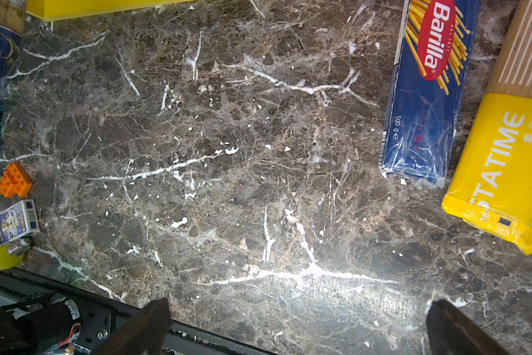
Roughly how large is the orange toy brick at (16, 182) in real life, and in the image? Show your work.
Real span ≈ 6.2 cm
Edge pixels: (2, 175), (29, 189)
Apparent span = √((29 - 2)² + (189 - 175)²) = 30 px
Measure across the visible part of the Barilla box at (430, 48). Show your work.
Real span ≈ 7.0 cm
Edge pixels: (398, 43), (469, 56)
Apparent span = √((469 - 398)² + (56 - 43)²) = 72 px
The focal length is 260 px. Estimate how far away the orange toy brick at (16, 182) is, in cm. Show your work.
Depth = focal length · real span / apparent span = 260 · 6.2 / 30 = 53.7 cm
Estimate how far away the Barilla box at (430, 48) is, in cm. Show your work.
Depth = focal length · real span / apparent span = 260 · 7.0 / 72 = 25.3 cm
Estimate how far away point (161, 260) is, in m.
0.407
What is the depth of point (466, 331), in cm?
7.1
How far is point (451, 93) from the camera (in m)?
0.259
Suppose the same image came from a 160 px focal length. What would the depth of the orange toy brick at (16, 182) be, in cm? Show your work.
Depth = focal length · real span / apparent span = 160 · 6.2 / 30 = 33.1 cm
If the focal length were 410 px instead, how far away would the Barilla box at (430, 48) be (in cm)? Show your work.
Depth = focal length · real span / apparent span = 410 · 7.0 / 72 = 39.9 cm
